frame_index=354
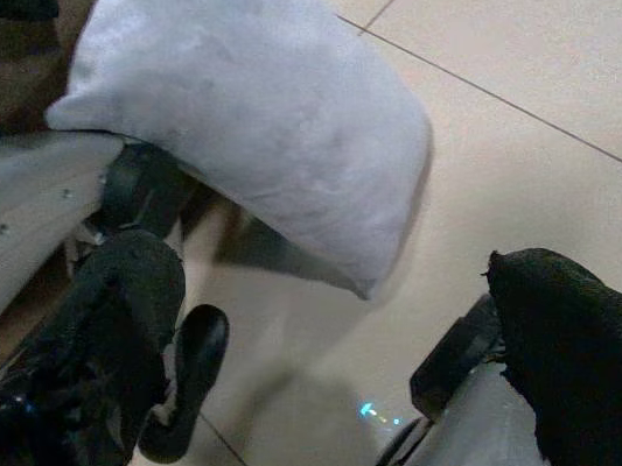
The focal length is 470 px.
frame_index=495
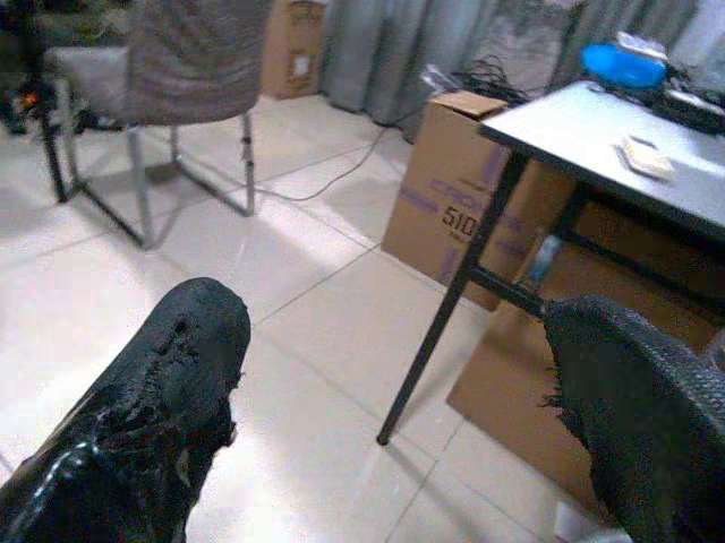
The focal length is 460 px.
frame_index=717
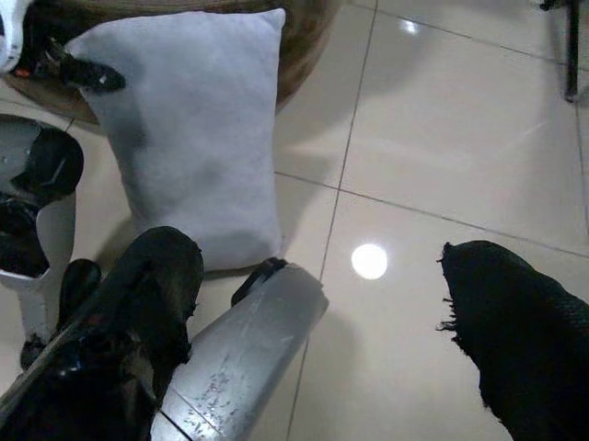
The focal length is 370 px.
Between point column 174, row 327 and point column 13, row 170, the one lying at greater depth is point column 13, row 170.
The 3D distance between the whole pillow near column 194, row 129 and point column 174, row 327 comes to 41.0 centimeters.
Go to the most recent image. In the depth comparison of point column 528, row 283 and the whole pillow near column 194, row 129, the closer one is point column 528, row 283.
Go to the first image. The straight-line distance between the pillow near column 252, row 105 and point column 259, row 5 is 8.0 centimeters.
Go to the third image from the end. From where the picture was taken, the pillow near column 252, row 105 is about 36.8 centimeters away.
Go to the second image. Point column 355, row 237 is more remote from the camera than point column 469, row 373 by 56.5 centimeters.
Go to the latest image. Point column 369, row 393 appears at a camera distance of 63.9 centimeters.
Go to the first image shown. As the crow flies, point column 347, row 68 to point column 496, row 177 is 26.9 centimeters.
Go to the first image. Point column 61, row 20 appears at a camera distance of 35.4 centimeters.
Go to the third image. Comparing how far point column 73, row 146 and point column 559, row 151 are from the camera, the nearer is point column 73, row 146.
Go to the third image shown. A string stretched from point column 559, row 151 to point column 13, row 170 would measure 106.6 centimeters.
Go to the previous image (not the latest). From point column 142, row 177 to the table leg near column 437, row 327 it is 87.1 centimeters.
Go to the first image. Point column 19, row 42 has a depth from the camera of 33.0 centimeters.
